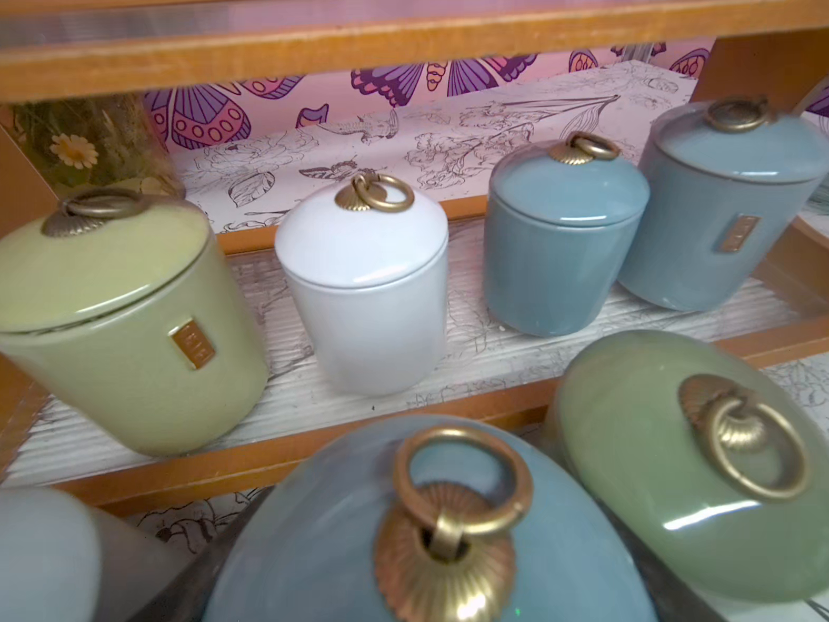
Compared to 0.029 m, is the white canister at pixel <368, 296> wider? yes
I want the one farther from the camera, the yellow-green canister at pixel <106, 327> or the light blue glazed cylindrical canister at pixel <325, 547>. the yellow-green canister
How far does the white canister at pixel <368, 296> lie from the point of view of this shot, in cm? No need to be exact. 14 cm
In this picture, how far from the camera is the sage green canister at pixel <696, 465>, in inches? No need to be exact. 4 in
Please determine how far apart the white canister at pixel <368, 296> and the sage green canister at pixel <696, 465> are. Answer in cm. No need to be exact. 11 cm
